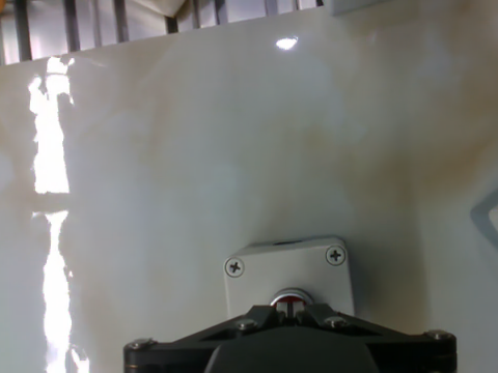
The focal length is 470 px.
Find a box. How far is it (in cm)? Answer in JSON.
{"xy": [287, 271], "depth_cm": 26.8}
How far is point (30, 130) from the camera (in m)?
0.367
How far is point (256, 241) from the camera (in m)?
0.354
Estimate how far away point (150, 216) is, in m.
0.358
